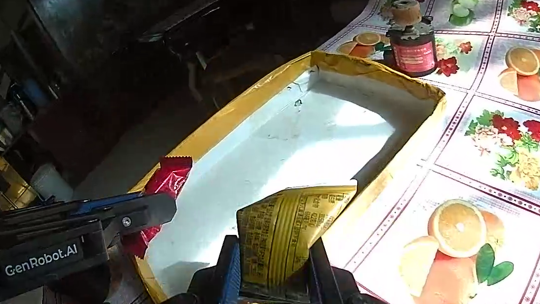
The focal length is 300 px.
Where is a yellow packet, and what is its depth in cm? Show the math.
Location: (277, 228)
Opposite edges: (295, 187), (303, 303)
Apparent size = √((303 − 295)² + (303 − 187)²) = 116 px
Real size ≈ 4.8 cm
Distance from the camera = focal length × real size ÷ apparent size = 300 × 4.8 ÷ 116 = 12.4 cm
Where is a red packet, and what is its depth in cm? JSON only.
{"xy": [168, 180], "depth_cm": 18.1}
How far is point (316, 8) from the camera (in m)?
1.702
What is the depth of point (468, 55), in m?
0.305
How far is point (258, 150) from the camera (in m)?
0.327
